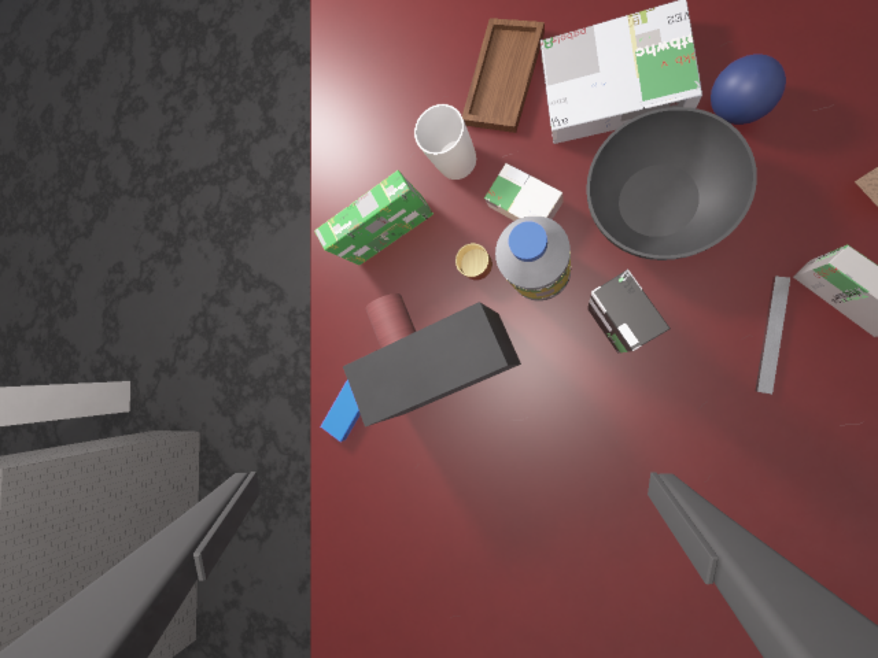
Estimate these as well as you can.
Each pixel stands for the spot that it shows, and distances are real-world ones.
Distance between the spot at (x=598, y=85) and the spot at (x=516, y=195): 0.13 meters
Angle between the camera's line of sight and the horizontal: 73 deg
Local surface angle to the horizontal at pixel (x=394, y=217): 90 deg
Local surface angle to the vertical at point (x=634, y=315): 90 deg
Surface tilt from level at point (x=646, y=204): 0 deg
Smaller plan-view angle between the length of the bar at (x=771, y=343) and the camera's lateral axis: 80 deg
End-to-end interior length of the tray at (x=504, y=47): 0.10 meters
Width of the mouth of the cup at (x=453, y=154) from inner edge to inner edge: 0.05 meters
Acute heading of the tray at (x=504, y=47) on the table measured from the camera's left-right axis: 74 deg
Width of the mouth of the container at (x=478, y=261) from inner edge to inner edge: 0.03 meters
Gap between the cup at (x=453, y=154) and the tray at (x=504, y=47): 0.02 meters
